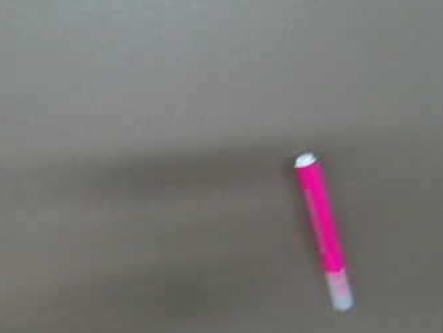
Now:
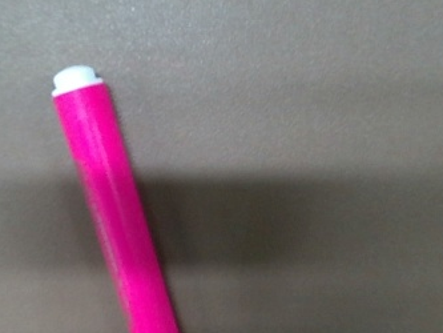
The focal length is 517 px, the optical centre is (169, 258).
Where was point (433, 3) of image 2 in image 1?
[442, 113]
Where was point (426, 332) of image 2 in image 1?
out of view
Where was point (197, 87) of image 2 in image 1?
[349, 152]
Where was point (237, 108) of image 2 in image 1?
[365, 159]
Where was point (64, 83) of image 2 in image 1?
[301, 156]
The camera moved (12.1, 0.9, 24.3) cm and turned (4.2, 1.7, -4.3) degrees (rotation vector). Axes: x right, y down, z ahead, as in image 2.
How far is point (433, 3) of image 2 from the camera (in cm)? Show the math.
In image 1: (442, 113)
Lens distortion: small
With the camera's turn undone = (442, 113) rotated by (-4.2, -1.7, 4.3) degrees = (427, 174)
Parallax in y = 174 - 3 = 171 px
Pixels from centre = 174 - 258 = -84 px
Depth = (focal length * move down - pixels from centre * move ahead) / parallax = (517 * 0.9 - (-84) * 24.3) / 171 = (465.3 - (-2041.2)) / 171 = 2506.5 / 171 = 14.7 cm
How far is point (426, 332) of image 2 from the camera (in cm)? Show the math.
In image 1: out of view, so can't triangulate
Estimated depth ~ 17.8 cm
